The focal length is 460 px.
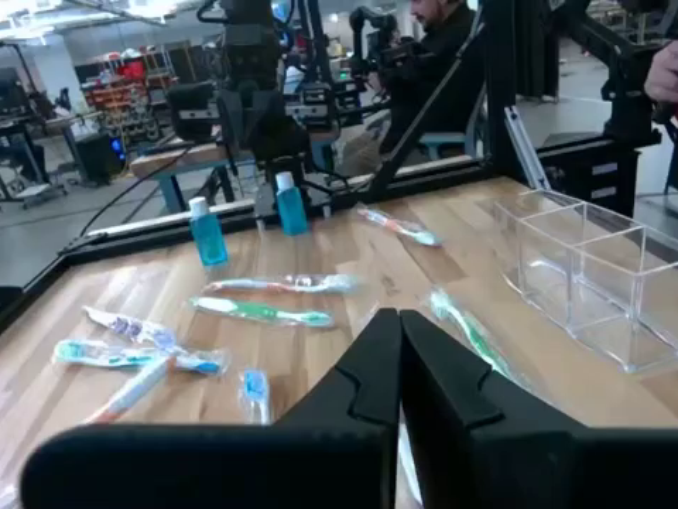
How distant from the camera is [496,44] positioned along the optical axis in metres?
0.68

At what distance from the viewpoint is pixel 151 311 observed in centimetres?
54.4

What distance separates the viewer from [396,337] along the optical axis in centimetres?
8.9

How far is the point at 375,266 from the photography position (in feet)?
1.75

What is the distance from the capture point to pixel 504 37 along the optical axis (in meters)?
0.68

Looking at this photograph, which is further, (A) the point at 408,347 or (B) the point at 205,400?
(B) the point at 205,400

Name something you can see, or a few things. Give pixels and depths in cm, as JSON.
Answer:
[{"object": "blue bottle", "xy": [206, 231], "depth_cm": 63.3}]

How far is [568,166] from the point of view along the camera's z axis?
77.3 centimetres

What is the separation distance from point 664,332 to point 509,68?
502 mm

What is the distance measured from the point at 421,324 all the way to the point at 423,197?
0.65 meters

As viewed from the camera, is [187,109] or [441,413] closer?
[441,413]

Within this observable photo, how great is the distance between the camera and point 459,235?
0.56 m

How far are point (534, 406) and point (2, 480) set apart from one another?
0.41 meters

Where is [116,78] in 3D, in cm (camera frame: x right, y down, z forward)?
(-209.1, -165.5, 439.0)

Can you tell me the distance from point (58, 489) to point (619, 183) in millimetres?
923

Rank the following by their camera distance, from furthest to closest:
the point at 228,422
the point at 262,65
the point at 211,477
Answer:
the point at 262,65
the point at 228,422
the point at 211,477

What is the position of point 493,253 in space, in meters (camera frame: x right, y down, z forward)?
(0.172, -0.001, 0.500)

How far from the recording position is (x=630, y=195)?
0.79 metres
